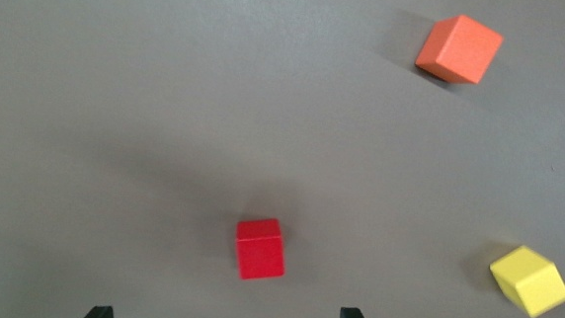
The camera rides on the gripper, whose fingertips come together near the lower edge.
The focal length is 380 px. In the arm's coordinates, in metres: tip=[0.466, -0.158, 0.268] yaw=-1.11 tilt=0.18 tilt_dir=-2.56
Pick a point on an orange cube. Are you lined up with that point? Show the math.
Orange cube: pixel (460, 47)
Spot straight below the gripper: (236, 161)
Offset right in the picture ≈ 0.215 m
Offset up in the picture ≈ 0.116 m
Picture right, in the arm's axes = (cos(yaw), sin(yaw)) = (cos(-1.11), sin(-1.11)) = (0.445, -0.896)
Picture up, in the arm's axes = (-sin(yaw), cos(yaw)) = (0.896, 0.445)
Move = offset right * picture right + offset up * picture up = 0.215 * (0.445, -0.896) + 0.116 * (0.896, 0.445) = (0.200, -0.141) m
New position = tip + move = (0.466, -0.158) + (0.200, -0.141) = (0.666, -0.299) m
Length of the move = sqrt(0.200^2 + (-0.141)^2) = 0.245 m
Lined up (within 0.02 m)? 0.245 >= 0.02, so no
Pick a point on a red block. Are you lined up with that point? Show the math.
Red block: pixel (259, 238)
Spot straight below the gripper: (236, 161)
Offset right in the picture ≈ 0.022 m
Offset up in the picture ≈ -0.073 m
Picture right, in the arm's axes = (cos(yaw), sin(yaw)) = (cos(-1.11), sin(-1.11)) = (0.445, -0.896)
Picture up, in the arm's axes = (-sin(yaw), cos(yaw)) = (0.896, 0.445)
Move = offset right * picture right + offset up * picture up = 0.022 * (0.445, -0.896) + (-0.073) * (0.896, 0.445) = (-0.056, -0.052) m
New position = tip + move = (0.466, -0.158) + (-0.056, -0.052) = (0.410, -0.210) m
Length of the move = sqrt((-0.056)^2 + (-0.052)^2) = 0.076 m
Lined up (within 0.02 m)? 0.076 >= 0.02, so no
